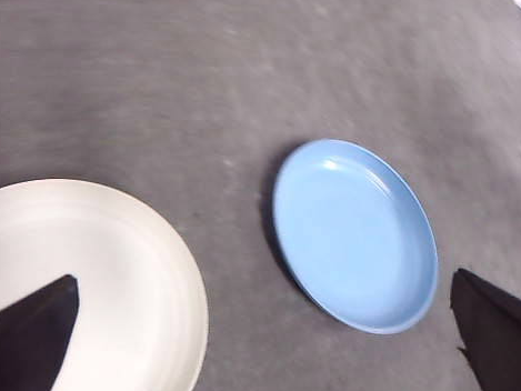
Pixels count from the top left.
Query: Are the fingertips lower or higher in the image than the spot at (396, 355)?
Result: higher
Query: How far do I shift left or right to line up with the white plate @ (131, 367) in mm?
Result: left: 100
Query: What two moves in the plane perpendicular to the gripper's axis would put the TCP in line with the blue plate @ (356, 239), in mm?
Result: right: 91, down: 184
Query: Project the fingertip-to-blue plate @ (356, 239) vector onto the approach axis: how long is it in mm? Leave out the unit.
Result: 357
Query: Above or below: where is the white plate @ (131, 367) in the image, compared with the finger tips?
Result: below
